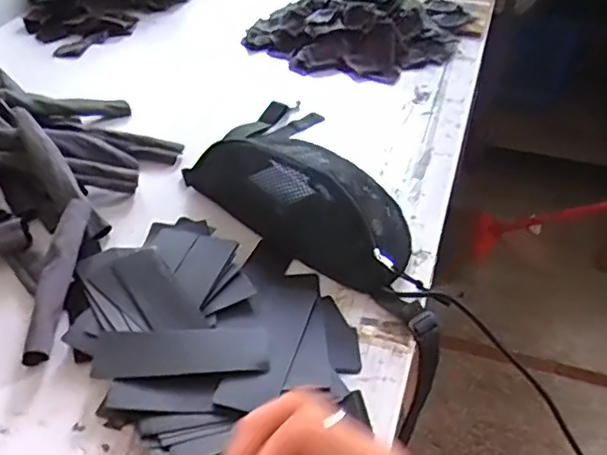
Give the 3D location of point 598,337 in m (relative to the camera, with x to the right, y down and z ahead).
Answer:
(0.763, 0.285, 1.536)

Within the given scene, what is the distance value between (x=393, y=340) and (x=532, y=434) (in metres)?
0.883

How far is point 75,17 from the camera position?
107.9 centimetres

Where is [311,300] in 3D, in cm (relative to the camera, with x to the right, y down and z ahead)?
(0.8, 7.3, 58.7)

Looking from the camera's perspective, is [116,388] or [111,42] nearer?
[116,388]

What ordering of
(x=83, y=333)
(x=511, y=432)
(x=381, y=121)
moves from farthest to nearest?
(x=511, y=432) → (x=381, y=121) → (x=83, y=333)

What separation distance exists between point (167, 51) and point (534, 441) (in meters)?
1.079

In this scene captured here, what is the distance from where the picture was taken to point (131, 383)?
1.628ft

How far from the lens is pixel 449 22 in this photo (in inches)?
41.76

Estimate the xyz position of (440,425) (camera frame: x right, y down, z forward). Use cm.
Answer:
(30.9, 44.6, 133.4)

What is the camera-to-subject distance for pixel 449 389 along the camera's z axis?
1.400m

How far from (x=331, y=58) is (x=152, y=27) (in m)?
0.357

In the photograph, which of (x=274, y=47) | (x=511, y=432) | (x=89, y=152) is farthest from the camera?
(x=511, y=432)

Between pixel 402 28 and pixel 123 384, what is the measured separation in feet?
2.456

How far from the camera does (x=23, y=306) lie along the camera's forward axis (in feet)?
1.930

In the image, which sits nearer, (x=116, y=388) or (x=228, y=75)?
(x=116, y=388)

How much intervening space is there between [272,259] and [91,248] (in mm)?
195

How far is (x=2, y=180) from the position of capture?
68.4cm

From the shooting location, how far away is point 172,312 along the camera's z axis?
1.816ft

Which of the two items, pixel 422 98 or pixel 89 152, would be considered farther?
pixel 422 98

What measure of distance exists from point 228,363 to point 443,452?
924mm

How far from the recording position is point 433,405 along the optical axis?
138.2 centimetres

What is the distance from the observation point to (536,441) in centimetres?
125.3
